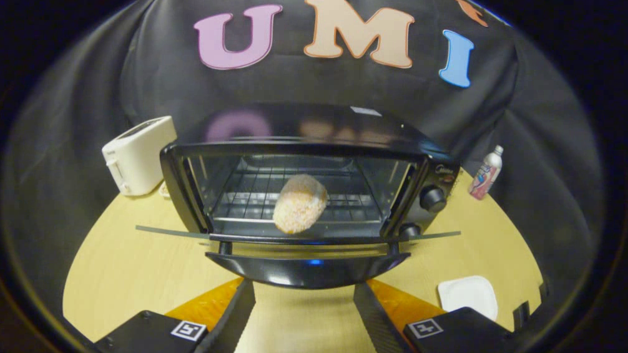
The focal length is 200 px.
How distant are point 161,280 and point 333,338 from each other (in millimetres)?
259

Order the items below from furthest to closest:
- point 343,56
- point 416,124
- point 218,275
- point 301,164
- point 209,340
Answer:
point 416,124
point 343,56
point 301,164
point 218,275
point 209,340

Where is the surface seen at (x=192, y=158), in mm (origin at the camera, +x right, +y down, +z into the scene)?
(-128, -26, 190)

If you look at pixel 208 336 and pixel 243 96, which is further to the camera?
pixel 243 96

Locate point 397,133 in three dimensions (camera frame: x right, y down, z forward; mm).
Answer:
(103, -64, 237)

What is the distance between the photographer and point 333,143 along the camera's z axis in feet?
0.604

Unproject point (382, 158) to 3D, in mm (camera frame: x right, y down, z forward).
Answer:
(67, -22, 194)

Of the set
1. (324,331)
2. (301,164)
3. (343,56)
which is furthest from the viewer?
(343,56)

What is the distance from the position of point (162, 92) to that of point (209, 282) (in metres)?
0.749

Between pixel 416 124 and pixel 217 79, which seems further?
pixel 416 124

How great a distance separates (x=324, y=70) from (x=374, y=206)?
20.48 inches

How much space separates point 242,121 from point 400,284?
0.332m

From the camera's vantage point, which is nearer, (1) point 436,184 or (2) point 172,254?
(1) point 436,184

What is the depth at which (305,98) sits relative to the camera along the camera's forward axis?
625 millimetres

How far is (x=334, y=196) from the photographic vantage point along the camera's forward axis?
1.078 feet

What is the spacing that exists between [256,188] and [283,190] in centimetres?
12.3

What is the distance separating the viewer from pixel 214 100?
1.962 feet

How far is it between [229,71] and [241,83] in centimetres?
7.0

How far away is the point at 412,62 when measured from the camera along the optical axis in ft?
1.750

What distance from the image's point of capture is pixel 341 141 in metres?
0.191

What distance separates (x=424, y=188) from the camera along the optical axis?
0.210 meters

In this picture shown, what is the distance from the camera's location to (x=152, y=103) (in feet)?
1.803

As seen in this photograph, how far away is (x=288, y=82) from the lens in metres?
0.589
